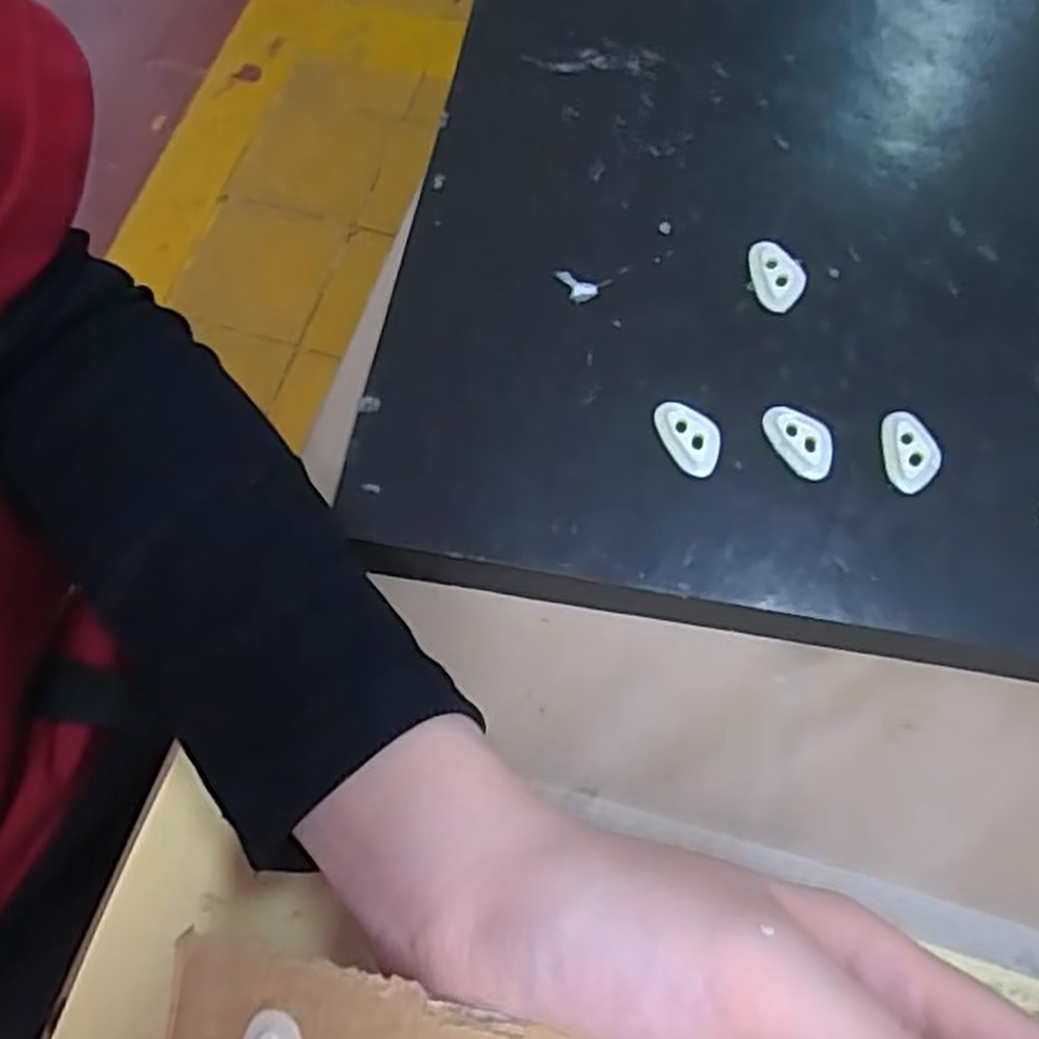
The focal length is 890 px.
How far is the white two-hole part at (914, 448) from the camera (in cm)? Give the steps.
Opposite edges: (910, 413), (910, 496)
Real size ~ 2.5 cm
Apparent size = 496 - 413 = 83 px
Distance from the camera = focal length * real size / apparent size = 890 * 2.5 / 83 = 26.8 cm
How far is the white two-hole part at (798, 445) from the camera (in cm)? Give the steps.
Opposite edges: (769, 408), (826, 478)
Real size ~ 2.8 cm
Apparent size = sqrt((826 - 769)**2 + (478 - 408)**2) = 90 px
Distance from the camera = focal length * real size / apparent size = 890 * 2.8 / 90 = 27.7 cm
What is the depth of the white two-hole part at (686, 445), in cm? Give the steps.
Opposite edges: (662, 403), (712, 474)
Real size ~ 2.7 cm
Apparent size = sqrt((712 - 662)**2 + (474 - 403)**2) = 87 px
Distance from the camera = focal length * real size / apparent size = 890 * 2.7 / 87 = 27.6 cm
